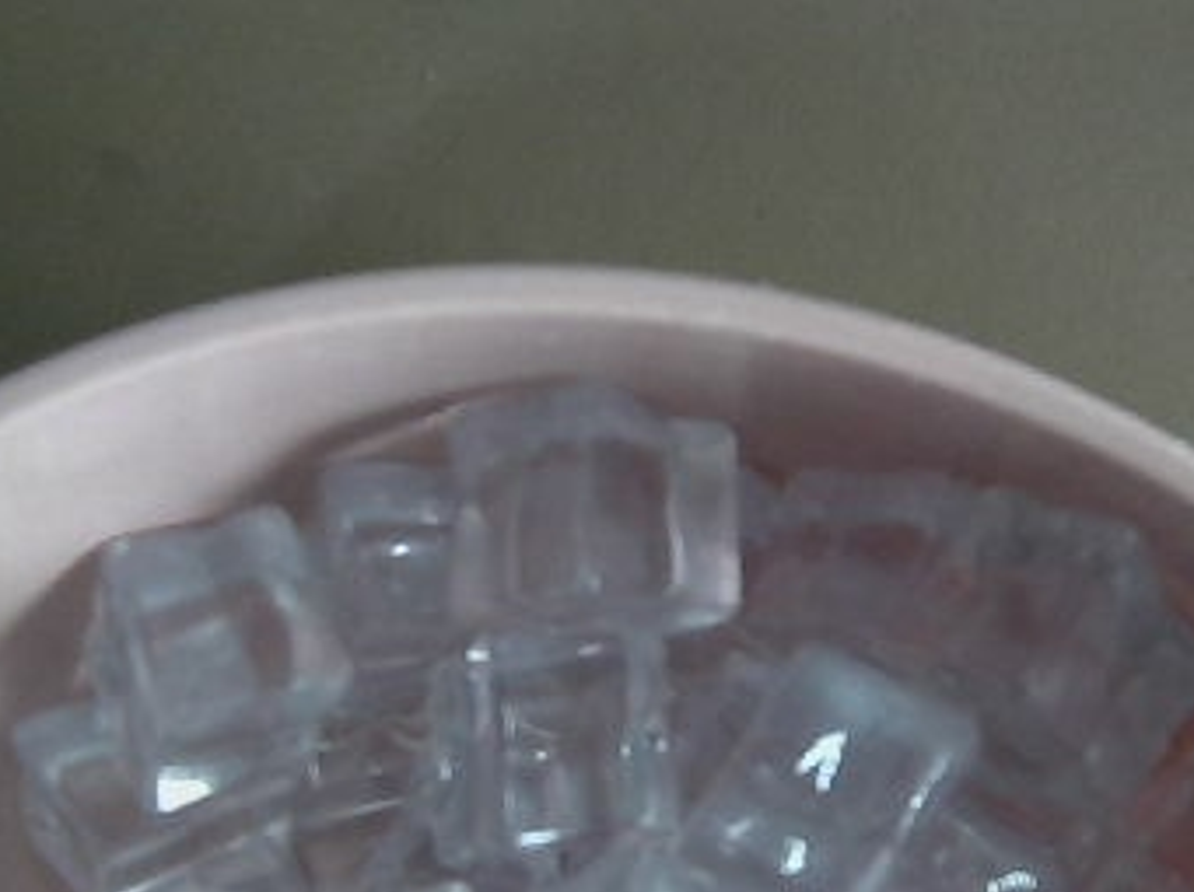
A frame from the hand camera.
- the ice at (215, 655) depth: 0.17 meters
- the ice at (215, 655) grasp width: 0.03 meters
